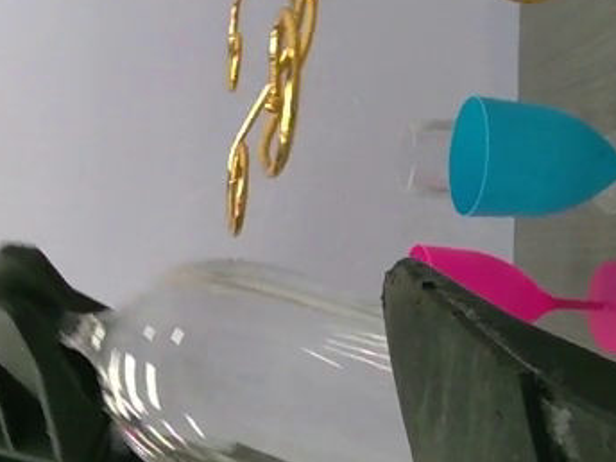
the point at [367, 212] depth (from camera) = 93.1 centimetres
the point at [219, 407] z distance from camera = 20.1 centimetres
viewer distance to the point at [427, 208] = 94.4 centimetres
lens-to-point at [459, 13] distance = 96.7 centimetres
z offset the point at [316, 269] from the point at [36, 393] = 67.5 centimetres
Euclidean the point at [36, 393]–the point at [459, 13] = 83.8 centimetres
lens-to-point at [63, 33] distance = 87.7 centimetres
